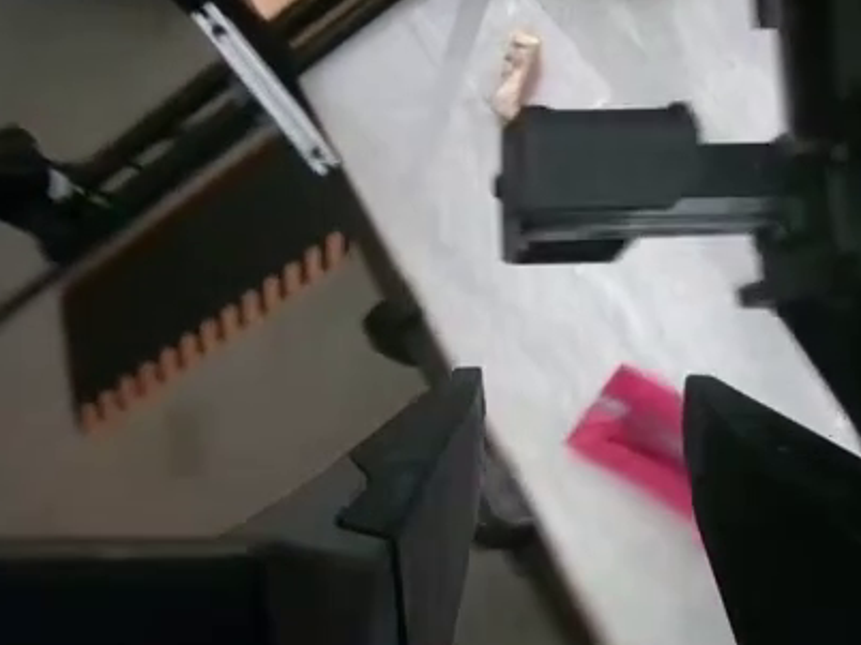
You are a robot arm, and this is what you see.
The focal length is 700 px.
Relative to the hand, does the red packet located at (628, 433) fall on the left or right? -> right
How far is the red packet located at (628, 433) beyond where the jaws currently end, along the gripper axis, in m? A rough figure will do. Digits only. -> 0.25
